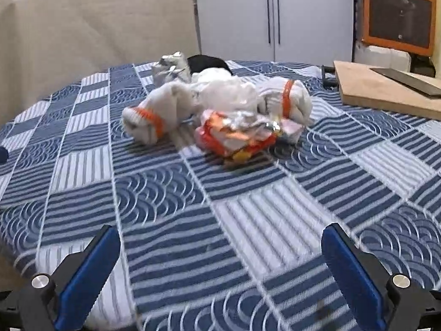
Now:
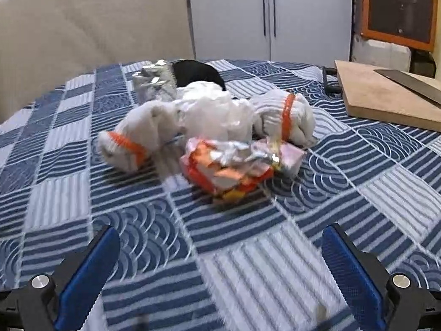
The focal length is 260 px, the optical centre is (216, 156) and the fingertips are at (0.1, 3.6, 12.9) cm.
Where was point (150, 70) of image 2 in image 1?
[168, 60]
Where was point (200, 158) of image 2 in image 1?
[213, 124]
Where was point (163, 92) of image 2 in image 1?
[179, 79]
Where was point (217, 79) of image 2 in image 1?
[226, 68]
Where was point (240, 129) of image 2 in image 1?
[246, 108]
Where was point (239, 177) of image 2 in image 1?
[246, 139]
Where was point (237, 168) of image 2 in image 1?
[245, 132]
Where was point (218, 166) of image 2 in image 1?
[228, 130]
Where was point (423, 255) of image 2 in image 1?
[411, 208]
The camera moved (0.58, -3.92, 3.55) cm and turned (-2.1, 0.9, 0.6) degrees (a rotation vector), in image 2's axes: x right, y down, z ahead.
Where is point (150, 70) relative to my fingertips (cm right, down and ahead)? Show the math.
Same point in image 1: (168, 60)
Lens distortion: too large to triangulate
Estimated depth ~ 27.7 cm
Right of the camera ~ -7.5 cm
Down from the camera ~ -9.8 cm
Offset = (right, down, depth) - fingertips = (-7.5, -9.8, 27.7) - (0.1, 3.6, 12.9) = (-7.6, -13.4, 14.8) cm
Between the fingers? no
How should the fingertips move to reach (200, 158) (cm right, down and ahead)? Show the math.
Same point in image 1: (213, 124)
Lens distortion: small
Corrected for the turn = (213, 124) rotated by (2.1, -0.9, -0.6) degrees = (209, 114)
Disparity in y = 114 - 158 = -44 px
Pixels from centre = 114 - 156 = -42 px
Depth = (focal length * move down - pixels from centre * move ahead) / disparity = (260 * (-3.92) - (-42) * 3.55) / (-44) = (-1019.2 - (-149.1)) / (-44) = -870.1 / (-44) = 19.8 cm
Right of the camera = (x - centre x) * depth / focal length = (200 - 216) * 19.8 / 260 = -1.2 cm
Down from the camera = (y - centre y) * depth / focal length = (158 - 156) * 19.8 / 260 = 0.2 cm
Offset = (right, down, depth) - fingertips = (-1.2, 0.2, 19.8) - (0.1, 3.6, 12.9) = (-1.3, -3.4, 6.9) cm
Between the fingers? no
